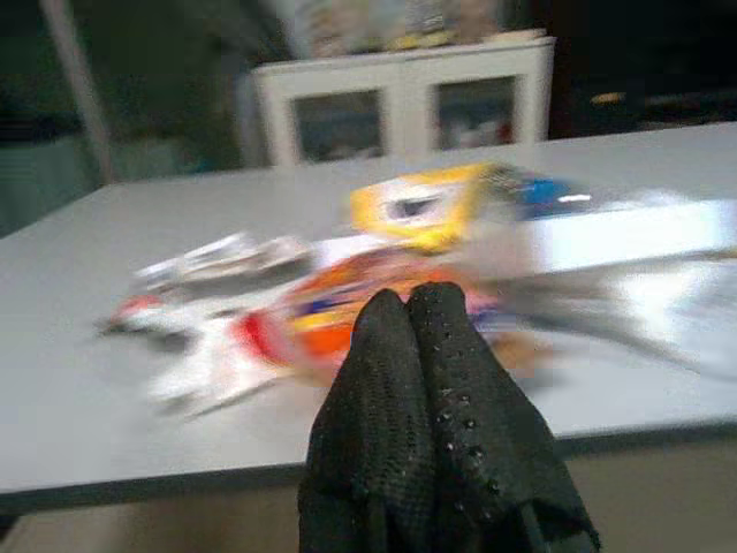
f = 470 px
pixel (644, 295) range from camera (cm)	28
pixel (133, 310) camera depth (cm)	38
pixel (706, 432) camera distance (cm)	23
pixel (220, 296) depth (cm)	37
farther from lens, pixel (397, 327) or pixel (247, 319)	pixel (247, 319)
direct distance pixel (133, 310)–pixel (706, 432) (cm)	39
